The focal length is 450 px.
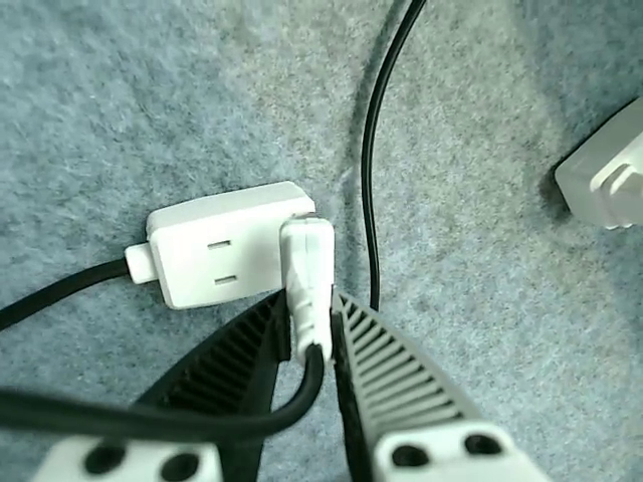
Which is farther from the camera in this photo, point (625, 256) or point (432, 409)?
point (625, 256)

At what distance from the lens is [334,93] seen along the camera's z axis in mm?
144

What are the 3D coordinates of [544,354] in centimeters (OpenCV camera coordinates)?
(11.3, 5.8, 23.2)

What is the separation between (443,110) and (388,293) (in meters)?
0.073

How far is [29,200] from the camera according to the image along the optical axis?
12.9cm

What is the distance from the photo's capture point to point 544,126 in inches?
6.92

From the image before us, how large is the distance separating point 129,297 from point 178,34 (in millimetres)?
83

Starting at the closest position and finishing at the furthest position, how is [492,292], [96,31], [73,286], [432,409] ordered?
[432,409], [96,31], [73,286], [492,292]

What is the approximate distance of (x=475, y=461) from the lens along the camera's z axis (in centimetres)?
7.2

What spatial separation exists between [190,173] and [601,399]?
266mm

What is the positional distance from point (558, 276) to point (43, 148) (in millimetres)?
210

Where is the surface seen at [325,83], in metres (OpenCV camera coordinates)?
(0.001, -0.049, 0.142)

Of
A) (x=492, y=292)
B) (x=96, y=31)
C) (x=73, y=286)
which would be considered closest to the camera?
(x=96, y=31)

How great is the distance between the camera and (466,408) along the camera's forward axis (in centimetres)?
8.4

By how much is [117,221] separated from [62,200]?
15mm

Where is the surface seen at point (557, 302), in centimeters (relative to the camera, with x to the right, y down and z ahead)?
(11.3, 3.0, 21.9)

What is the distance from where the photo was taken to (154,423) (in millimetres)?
74

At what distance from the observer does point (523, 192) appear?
0.186m

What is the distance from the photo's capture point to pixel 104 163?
0.131 metres

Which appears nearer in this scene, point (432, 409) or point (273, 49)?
point (432, 409)

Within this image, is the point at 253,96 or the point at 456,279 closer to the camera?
the point at 253,96

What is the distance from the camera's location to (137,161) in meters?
0.134

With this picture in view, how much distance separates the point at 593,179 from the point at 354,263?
0.094m
